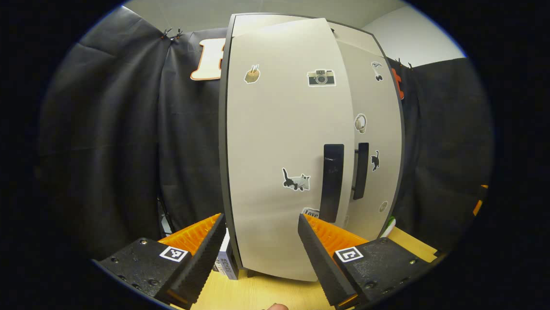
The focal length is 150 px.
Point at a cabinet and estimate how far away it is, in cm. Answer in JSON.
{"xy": [311, 141], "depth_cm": 25.4}
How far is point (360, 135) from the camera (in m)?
0.272
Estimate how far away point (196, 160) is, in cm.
65.9
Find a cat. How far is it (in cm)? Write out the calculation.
Pixel: (296, 180)
Endpoints: (283, 177), (310, 185)
Apparent span = √((310 − 283)² + (185 − 177)²) = 28 px
Real span ≈ 5.1 cm
Depth = focal length × real span / apparent span = 150 × 5.1 / 28 = 27.3 cm
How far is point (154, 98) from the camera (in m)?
0.532
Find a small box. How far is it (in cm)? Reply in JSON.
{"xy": [226, 261], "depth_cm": 36.2}
